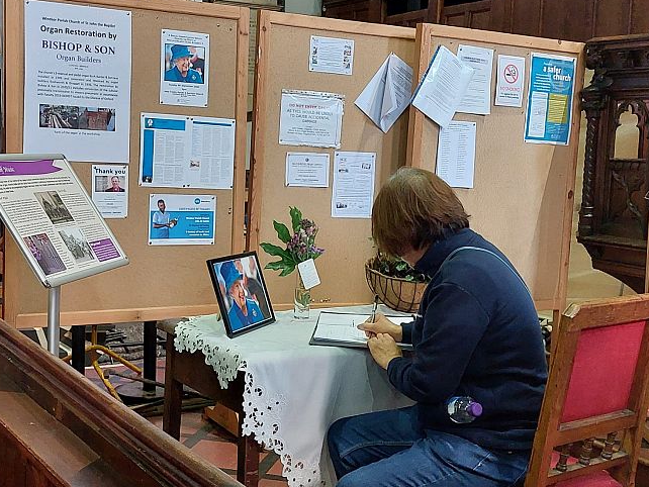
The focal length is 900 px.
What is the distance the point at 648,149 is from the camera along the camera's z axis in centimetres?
431

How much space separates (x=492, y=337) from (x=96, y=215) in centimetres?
113

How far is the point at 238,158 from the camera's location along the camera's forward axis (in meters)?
3.25

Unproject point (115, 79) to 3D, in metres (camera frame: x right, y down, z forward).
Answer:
(-0.69, -0.55, 2.97)

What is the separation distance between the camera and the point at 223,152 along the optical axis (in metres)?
3.21

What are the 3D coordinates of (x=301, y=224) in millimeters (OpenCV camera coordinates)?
(-75, -61, 2957)

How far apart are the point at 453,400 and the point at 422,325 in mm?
224

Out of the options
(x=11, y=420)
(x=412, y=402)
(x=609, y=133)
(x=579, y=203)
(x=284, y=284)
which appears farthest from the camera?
(x=579, y=203)

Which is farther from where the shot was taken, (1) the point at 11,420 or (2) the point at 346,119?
(2) the point at 346,119

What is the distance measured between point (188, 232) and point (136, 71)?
59 cm

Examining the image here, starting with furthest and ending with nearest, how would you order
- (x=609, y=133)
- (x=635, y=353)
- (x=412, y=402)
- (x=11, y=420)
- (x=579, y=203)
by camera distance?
1. (x=579, y=203)
2. (x=609, y=133)
3. (x=412, y=402)
4. (x=635, y=353)
5. (x=11, y=420)

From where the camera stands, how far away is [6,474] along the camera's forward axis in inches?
87.4

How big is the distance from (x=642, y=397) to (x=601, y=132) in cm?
233

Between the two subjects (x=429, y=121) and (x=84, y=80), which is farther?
(x=429, y=121)

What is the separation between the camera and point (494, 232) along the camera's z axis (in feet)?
12.5

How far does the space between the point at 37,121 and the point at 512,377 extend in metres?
1.68

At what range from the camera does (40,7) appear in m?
2.81

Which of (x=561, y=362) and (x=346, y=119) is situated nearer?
(x=561, y=362)

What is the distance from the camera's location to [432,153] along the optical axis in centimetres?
355

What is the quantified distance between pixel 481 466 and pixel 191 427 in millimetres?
2197

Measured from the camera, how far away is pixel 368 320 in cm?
277

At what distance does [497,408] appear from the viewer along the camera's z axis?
225 cm

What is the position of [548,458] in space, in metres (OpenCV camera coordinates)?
(0.53, 0.51, 2.15)
